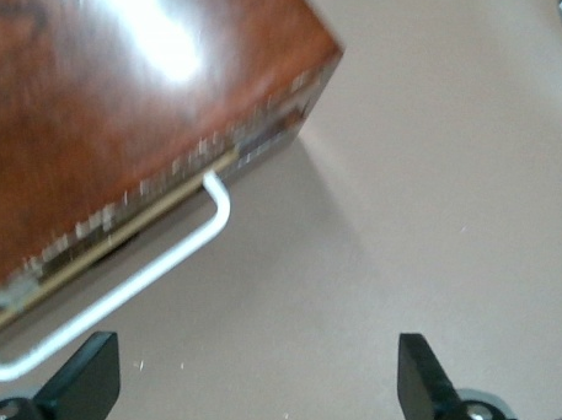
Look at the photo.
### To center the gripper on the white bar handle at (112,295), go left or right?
It's left for the white bar handle at (112,295).

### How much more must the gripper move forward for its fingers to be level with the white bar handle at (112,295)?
Roughly 11.0 cm ahead of the tips.

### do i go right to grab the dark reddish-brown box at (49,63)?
no

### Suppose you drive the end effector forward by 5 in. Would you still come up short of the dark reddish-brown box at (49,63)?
no

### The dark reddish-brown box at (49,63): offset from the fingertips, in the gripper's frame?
Go 10.4 cm to the left, 11.2 cm up and 7.2 cm forward.

